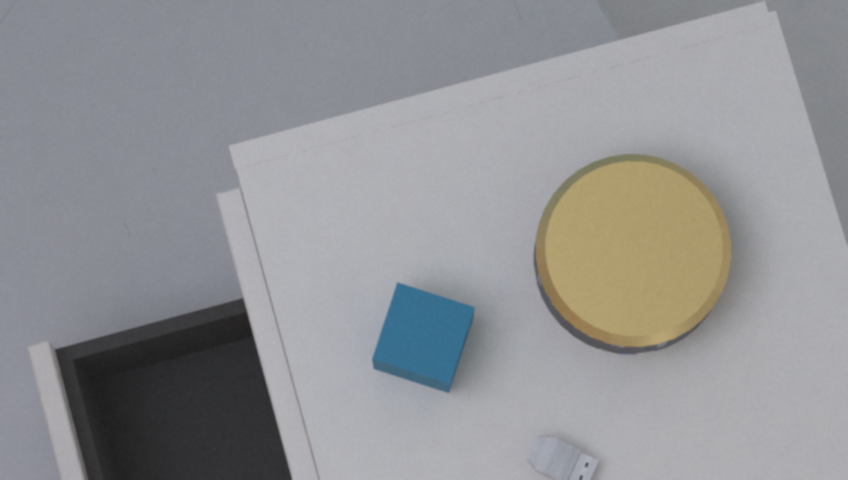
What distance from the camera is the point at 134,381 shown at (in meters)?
1.722

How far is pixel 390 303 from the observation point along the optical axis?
1.286 meters

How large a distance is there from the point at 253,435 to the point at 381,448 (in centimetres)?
41.5

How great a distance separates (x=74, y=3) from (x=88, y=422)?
0.939 feet

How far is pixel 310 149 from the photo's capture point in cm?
133.3

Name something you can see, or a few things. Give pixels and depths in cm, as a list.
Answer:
- cube (423,337): 128.3 cm

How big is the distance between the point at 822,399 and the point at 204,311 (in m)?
0.435

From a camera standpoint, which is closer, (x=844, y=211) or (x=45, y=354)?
(x=45, y=354)

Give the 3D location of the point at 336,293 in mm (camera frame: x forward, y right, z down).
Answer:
(1322, -39, 24)

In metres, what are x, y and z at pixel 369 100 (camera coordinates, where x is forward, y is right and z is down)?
(1.764, -0.032, -0.083)

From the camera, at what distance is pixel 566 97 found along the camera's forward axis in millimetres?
1337

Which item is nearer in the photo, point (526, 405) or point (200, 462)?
point (526, 405)

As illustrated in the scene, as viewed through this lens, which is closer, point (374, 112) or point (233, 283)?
point (374, 112)

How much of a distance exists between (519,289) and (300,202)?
105mm

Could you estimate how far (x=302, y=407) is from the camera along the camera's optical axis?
4.309 feet

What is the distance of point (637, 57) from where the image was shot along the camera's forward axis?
133.9cm

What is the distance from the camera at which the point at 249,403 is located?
5.644 ft

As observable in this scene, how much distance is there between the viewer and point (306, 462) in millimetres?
1322
